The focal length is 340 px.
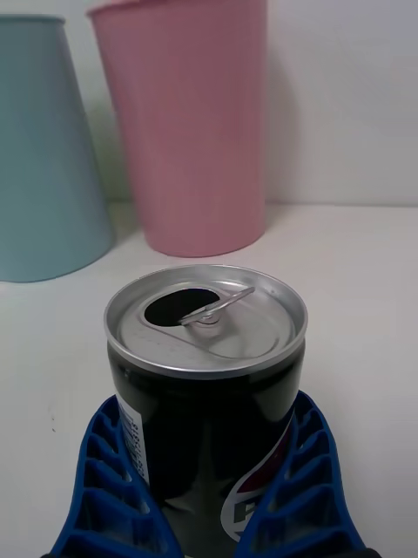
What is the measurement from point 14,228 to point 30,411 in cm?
18.2

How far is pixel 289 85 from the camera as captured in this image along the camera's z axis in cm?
37.9

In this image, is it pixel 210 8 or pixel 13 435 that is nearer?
pixel 13 435

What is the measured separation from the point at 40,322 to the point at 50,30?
0.25 metres

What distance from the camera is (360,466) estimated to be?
0.569 feet

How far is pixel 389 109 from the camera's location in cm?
36.4

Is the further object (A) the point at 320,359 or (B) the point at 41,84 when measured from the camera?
(B) the point at 41,84

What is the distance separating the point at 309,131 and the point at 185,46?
0.20 meters

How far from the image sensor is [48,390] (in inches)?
9.34

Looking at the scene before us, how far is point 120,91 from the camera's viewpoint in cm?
29.1

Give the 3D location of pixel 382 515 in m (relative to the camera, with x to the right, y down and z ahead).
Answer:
(0.081, 0.107, 0.155)

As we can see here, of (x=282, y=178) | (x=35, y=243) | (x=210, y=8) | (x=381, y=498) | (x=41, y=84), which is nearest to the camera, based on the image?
(x=381, y=498)

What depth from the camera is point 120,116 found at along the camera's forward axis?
12.12 inches

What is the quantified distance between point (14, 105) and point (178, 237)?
18.0 cm

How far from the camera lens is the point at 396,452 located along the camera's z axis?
177mm

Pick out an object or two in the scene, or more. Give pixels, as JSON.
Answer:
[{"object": "can", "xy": [205, 384]}]

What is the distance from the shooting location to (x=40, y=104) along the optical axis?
0.950ft

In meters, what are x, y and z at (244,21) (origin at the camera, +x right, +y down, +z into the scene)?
(0.030, -0.204, 0.265)
